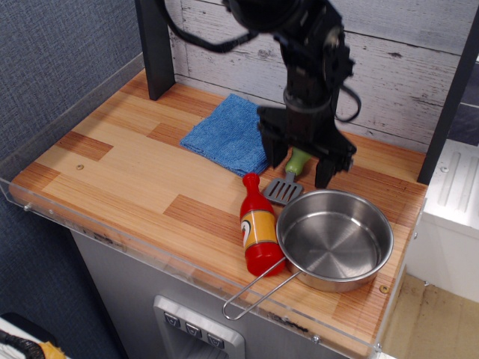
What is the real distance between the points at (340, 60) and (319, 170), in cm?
11.7
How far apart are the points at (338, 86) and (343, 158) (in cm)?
7.4
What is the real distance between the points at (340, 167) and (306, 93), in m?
0.090
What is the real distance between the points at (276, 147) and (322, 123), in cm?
6.2
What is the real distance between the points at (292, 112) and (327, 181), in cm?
8.2
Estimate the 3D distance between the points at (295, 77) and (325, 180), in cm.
11.7
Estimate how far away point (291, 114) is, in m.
0.399
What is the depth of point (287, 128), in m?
0.418
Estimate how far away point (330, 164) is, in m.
0.415
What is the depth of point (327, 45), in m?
0.319
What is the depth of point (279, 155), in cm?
47.5
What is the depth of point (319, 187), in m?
0.453
